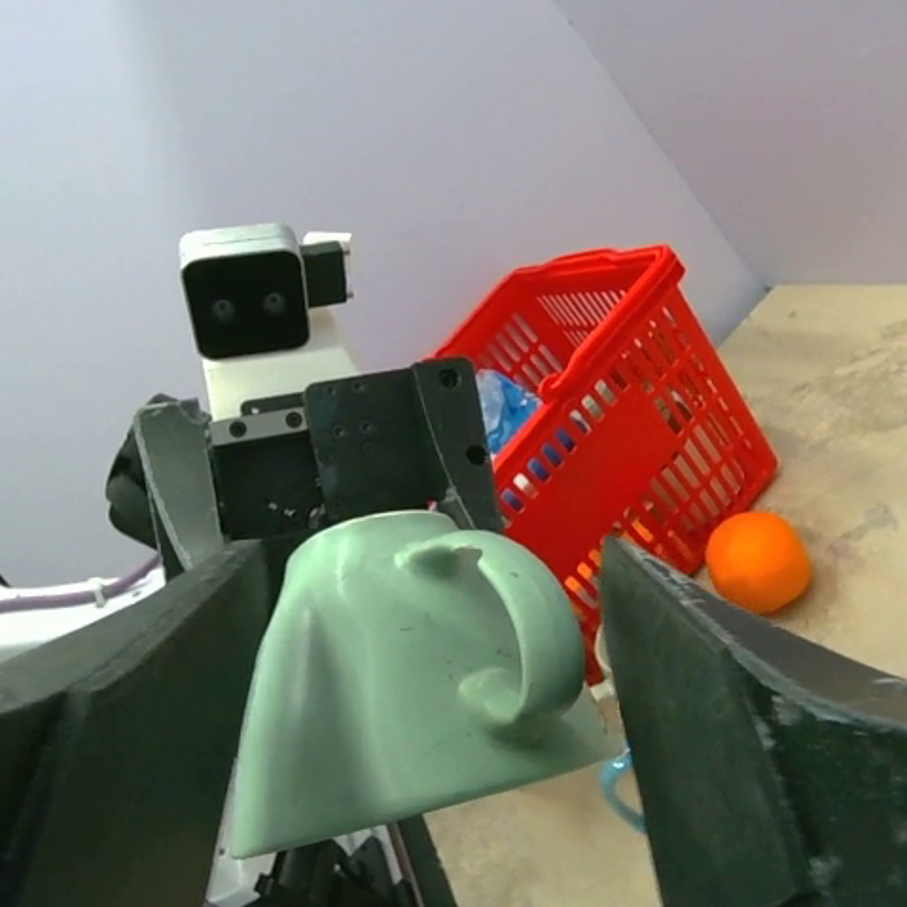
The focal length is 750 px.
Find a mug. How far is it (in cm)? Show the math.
Position in the image: (387, 701)
Endpoints: (347, 524), (425, 811)
Size in pixels = √((425 − 347)² + (811 − 524)²) = 297 px
Physical size ≈ 6.0 cm
Distance from the camera = focal length × physical size ÷ size in pixels = 750 × 6.0 ÷ 297 = 15.2 cm
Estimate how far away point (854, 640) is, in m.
0.512
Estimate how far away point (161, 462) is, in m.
0.236
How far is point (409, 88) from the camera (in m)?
0.776
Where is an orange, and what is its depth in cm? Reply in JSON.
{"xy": [758, 563], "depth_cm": 54.2}
